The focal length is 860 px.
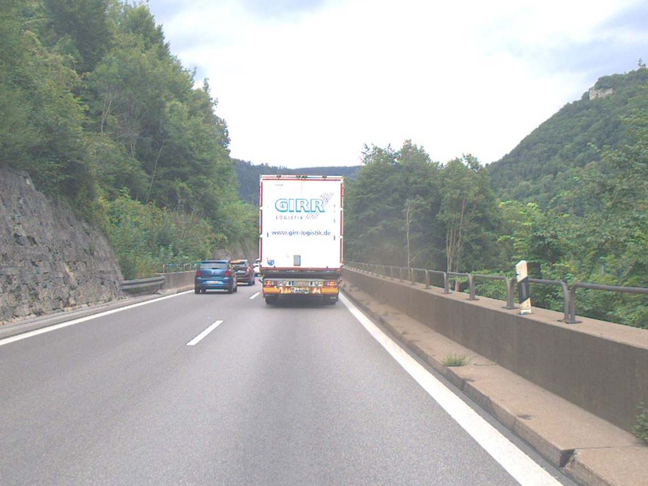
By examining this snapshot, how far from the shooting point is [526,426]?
7.67 metres

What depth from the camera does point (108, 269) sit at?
1215 inches

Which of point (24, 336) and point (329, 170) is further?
point (329, 170)

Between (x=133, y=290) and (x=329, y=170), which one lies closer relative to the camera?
(x=329, y=170)

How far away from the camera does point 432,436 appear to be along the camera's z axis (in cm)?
756

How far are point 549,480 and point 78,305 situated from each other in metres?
21.2

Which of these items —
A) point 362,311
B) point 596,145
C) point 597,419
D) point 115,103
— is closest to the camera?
point 597,419

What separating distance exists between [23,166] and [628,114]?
89.0 feet

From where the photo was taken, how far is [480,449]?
7.11m

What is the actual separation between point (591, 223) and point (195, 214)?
53.9 metres

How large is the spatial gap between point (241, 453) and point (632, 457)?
9.60 feet

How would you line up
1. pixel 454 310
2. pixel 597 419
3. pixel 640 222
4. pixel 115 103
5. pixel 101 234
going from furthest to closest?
pixel 115 103
pixel 101 234
pixel 640 222
pixel 454 310
pixel 597 419

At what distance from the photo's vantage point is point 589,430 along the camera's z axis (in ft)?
23.6

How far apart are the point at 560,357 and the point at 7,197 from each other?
56.6 feet

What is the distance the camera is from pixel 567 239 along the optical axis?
26.4 metres

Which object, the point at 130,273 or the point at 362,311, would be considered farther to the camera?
the point at 130,273

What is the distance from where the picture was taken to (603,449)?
21.2ft

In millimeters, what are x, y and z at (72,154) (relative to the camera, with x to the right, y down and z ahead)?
(-8267, -2777, 28000)

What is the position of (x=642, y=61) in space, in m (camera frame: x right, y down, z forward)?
(13.34, -7.23, 36.45)

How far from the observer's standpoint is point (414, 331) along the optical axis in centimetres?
1673

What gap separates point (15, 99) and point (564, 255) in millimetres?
17519

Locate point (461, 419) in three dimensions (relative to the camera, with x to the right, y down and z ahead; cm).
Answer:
(135, 165, 841)

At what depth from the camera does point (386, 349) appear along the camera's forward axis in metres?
14.8
